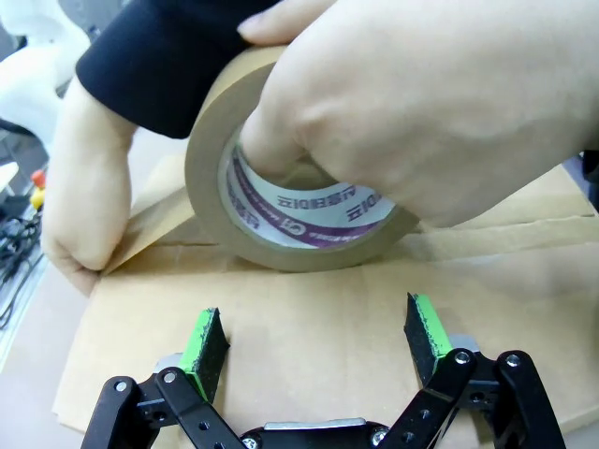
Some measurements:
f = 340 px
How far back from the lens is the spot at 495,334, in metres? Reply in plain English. Measured from the camera, the spot at 495,334 is 0.231 metres away.
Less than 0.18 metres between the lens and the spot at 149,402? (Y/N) Y
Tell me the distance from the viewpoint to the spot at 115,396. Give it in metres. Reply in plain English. The camera is separated from the spot at 115,396 by 0.107 metres.
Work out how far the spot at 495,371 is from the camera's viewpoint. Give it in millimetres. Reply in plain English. The range from the camera to the spot at 495,371 is 111 millimetres.
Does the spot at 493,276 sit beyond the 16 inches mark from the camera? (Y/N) N
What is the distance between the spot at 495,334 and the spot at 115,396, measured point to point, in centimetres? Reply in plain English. The Euclidean distance from the spot at 495,334 to the spot at 115,396 measures 25.7 centimetres.
